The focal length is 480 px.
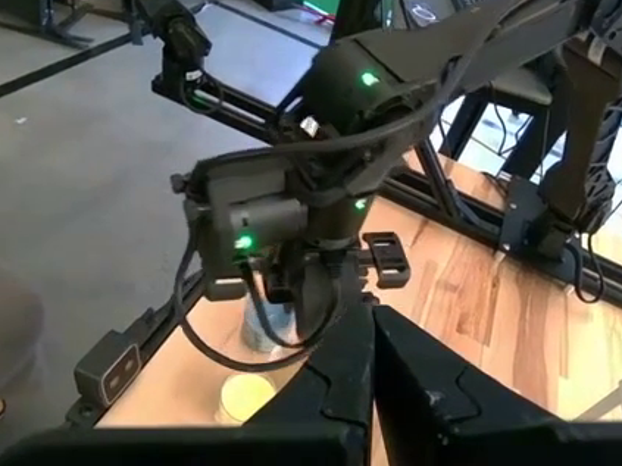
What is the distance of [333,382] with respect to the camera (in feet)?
0.221

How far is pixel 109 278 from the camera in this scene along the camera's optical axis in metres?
1.508

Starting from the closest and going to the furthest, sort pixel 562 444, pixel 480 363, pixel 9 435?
pixel 562 444 < pixel 480 363 < pixel 9 435

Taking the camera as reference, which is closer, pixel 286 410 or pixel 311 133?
pixel 286 410

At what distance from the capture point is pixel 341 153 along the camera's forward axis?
0.936ft

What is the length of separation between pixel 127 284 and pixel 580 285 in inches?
50.43

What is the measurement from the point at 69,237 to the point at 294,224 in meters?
1.487

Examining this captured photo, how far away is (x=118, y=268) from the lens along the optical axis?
1.543 m

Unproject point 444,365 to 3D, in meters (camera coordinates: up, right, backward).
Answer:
(-0.021, 0.021, -0.073)

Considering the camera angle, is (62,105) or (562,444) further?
(62,105)

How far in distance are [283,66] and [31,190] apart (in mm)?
1629

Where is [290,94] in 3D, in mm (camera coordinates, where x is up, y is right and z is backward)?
(91, -13, -315)

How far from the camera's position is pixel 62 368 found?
4.210 feet

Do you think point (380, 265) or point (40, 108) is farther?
point (40, 108)

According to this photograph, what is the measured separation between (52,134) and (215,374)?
1.823 meters

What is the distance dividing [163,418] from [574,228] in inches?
21.76

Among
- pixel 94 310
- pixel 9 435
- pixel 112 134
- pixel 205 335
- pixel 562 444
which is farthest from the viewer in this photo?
pixel 112 134

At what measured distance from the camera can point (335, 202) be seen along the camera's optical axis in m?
0.311

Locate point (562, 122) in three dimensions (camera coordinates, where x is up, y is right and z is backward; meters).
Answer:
(0.244, 0.557, -1.030)

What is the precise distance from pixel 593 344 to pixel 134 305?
4.093ft

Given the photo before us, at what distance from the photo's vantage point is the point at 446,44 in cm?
29.8

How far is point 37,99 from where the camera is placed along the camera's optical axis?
208.7 centimetres

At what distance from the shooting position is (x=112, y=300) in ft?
4.777
